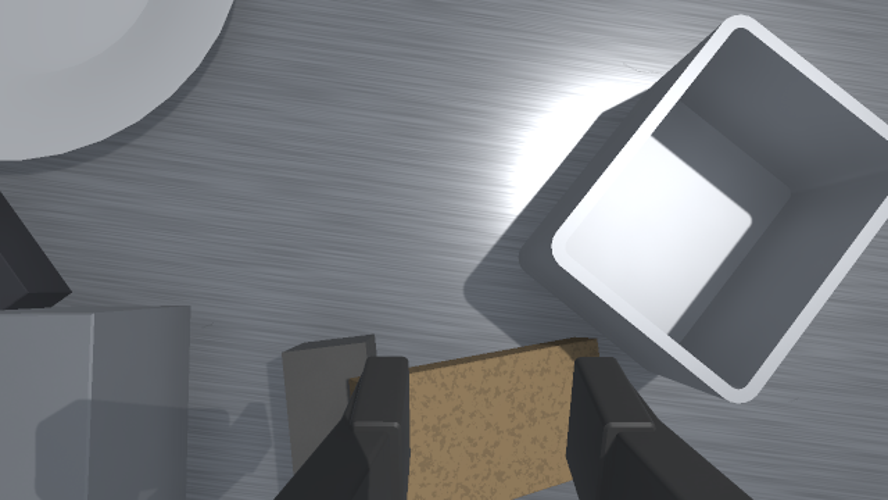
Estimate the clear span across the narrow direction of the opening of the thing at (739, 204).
9cm
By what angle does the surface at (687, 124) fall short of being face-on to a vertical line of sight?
0 deg
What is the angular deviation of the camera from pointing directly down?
4 deg
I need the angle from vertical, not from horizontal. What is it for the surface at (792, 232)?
0 deg
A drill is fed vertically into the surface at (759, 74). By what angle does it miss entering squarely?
90 deg
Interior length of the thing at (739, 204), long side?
12cm
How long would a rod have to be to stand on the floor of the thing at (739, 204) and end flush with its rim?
7cm
